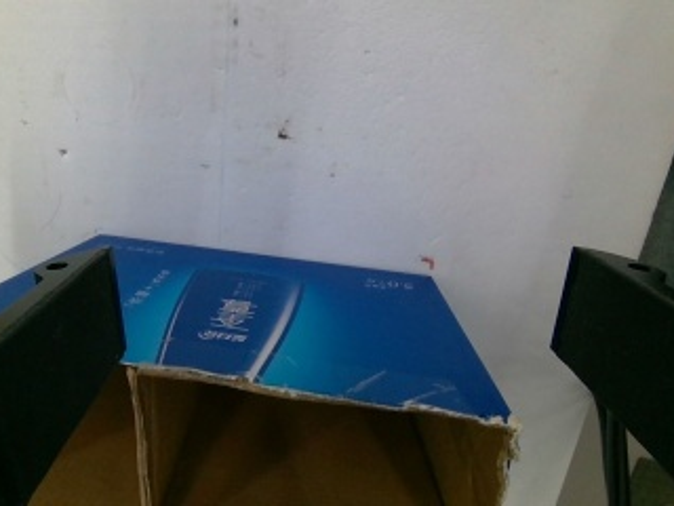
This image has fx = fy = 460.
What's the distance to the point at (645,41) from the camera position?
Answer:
29.5 centimeters
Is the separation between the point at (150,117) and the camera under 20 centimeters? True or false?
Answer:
False
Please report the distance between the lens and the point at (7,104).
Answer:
28.7 centimeters
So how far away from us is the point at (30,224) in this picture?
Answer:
31.0 centimeters
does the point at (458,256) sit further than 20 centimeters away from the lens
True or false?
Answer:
True
